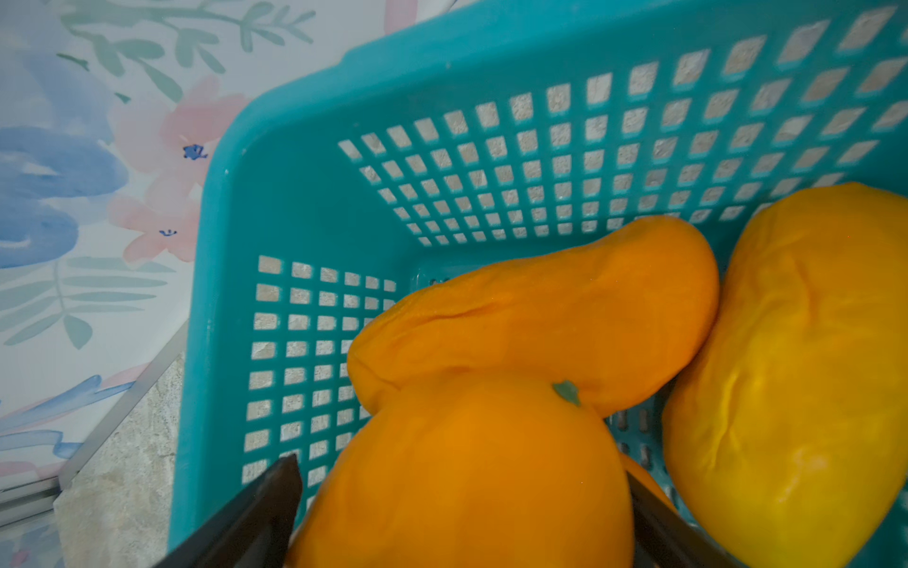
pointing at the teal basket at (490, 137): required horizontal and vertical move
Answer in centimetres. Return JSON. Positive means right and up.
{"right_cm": 1.4, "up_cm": 8.3}
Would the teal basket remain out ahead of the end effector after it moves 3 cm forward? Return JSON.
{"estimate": true}
